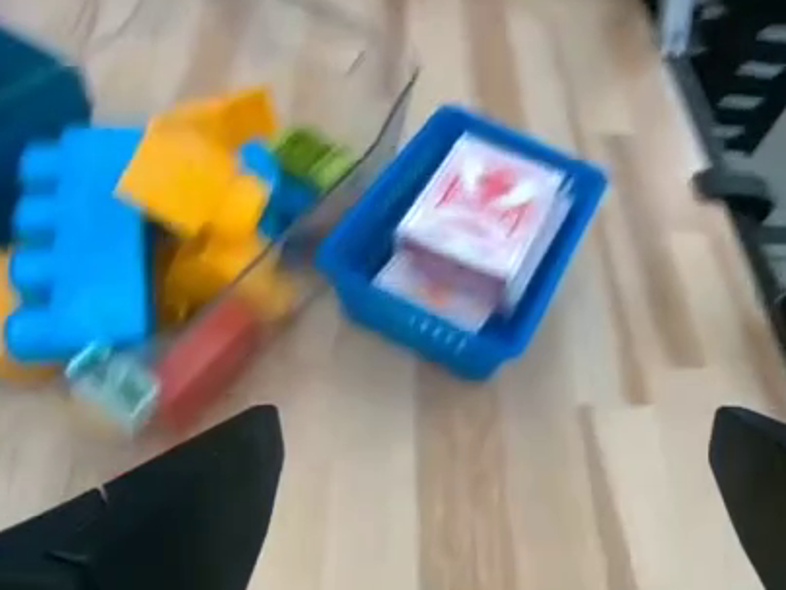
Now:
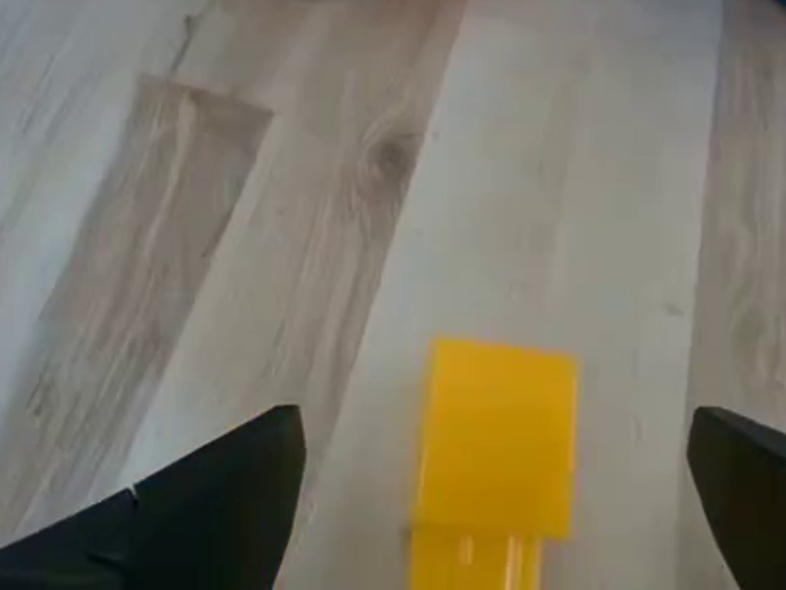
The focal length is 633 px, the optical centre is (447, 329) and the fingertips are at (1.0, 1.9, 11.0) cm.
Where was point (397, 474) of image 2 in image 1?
out of view
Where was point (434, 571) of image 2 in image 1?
out of view
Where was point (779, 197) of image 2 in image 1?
[468, 527]
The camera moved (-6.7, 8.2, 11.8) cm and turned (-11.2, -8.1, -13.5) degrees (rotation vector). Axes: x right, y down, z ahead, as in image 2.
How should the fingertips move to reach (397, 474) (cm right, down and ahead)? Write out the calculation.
In image 1: out of view, so can't triangulate
Depth: about 15.3 cm
Right of the camera = (x - centre x) * depth / focal length = (397 - 447) * 15.3 / 633 = -1.2 cm
Down from the camera = (y - centre y) * depth / focal length = (474 - 329) * 15.3 / 633 = 3.5 cm
From the fingertips = (right, down, depth) - fingertips = (-1.2, 3.5, 15.3) - (1.0, 1.9, 11.0) = (-2.2, 1.6, 4.3) cm
Between the fingers? no
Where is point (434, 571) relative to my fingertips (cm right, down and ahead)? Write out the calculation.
In image 1: out of view, so can't triangulate
Depth: about 11.8 cm
Right of the camera = (x - centre x) * depth / focal length = (434 - 447) * 11.8 / 633 = -0.2 cm
Down from the camera = (y - centre y) * depth / focal length = (571 - 329) * 11.8 / 633 = 4.5 cm
From the fingertips = (right, down, depth) - fingertips = (-0.2, 4.5, 11.8) - (1.0, 1.9, 11.0) = (-1.2, 2.6, 0.8) cm
Between the fingers? no
